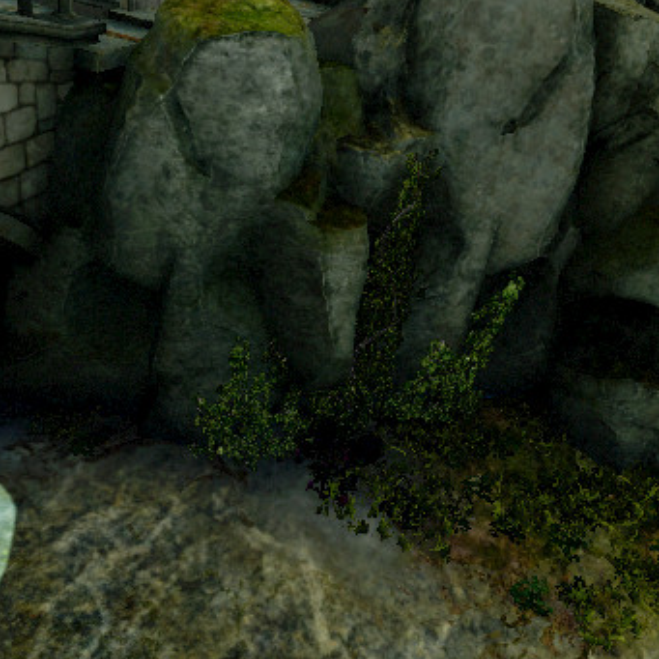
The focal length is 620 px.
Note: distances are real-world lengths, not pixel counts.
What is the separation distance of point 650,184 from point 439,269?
379 cm

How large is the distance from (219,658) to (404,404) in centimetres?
503

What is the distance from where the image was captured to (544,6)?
8235 millimetres

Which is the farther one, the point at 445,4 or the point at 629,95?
the point at 629,95

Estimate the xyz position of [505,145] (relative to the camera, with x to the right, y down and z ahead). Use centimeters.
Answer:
(277, -291, 931)

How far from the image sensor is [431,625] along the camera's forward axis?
368 inches

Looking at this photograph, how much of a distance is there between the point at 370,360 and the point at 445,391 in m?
1.69

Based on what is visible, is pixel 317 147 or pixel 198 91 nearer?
pixel 198 91

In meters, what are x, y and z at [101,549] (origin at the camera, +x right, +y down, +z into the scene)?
(-3.15, 2.96, 9.24)

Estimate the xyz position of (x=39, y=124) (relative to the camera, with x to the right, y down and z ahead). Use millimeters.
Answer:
(-3786, -2717, 7931)

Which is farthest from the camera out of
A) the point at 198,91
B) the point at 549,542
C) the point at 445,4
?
the point at 549,542

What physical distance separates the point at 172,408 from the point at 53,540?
2349 mm

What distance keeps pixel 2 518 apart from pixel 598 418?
9.54 m

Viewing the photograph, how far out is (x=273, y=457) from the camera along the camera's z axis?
11.0 metres

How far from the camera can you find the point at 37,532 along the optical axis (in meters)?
9.28

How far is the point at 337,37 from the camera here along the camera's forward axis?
31.0 ft

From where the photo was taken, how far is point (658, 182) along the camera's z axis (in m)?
10.0

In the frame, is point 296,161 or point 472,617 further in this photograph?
point 472,617

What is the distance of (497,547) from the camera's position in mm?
10330

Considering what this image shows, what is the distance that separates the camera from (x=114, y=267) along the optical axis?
28.8 ft

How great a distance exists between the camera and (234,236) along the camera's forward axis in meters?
8.87

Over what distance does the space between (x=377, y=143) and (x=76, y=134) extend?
4.32 meters

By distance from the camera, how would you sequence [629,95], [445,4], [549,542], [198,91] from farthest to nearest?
[549,542]
[629,95]
[445,4]
[198,91]
